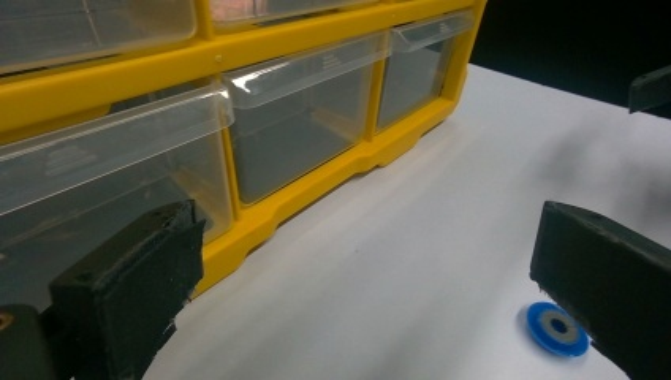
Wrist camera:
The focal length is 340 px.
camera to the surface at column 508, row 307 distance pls about 19.0 cm
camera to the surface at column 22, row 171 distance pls about 9.5 cm
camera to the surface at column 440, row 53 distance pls about 29.8 cm
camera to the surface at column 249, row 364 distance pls about 15.7 cm
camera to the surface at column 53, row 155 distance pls about 9.9 cm
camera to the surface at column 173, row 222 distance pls about 7.7 cm
